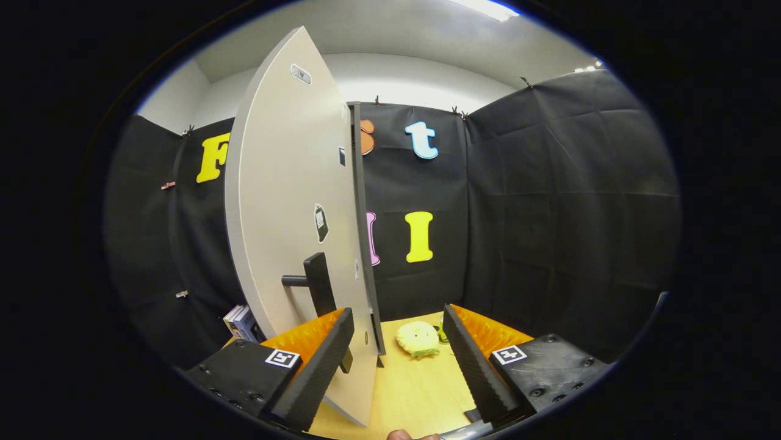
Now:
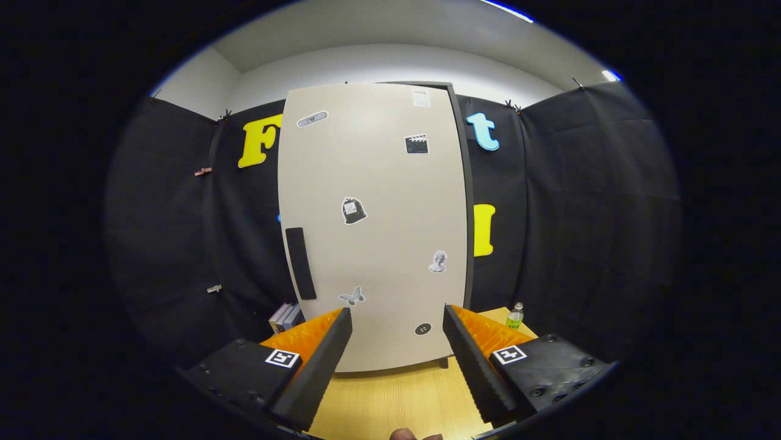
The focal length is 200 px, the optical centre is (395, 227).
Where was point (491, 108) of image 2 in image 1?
[435, 116]
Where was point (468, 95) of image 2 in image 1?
[411, 104]
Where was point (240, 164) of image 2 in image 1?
[198, 179]
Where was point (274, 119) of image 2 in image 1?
[228, 136]
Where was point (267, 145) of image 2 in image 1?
[221, 162]
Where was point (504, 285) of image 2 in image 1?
[451, 289]
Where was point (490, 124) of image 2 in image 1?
[430, 133]
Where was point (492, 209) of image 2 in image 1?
[429, 216]
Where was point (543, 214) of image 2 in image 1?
[484, 219]
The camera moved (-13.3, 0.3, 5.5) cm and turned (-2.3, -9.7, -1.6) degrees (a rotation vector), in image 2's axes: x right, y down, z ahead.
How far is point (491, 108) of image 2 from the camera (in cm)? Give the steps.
Same point in image 1: (435, 116)
Lens distortion: too large to triangulate
Depth by eye ~ 80.6 cm
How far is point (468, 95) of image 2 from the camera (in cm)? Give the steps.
Same point in image 1: (411, 104)
Lens distortion: too large to triangulate
Depth by eye ~ 80.1 cm
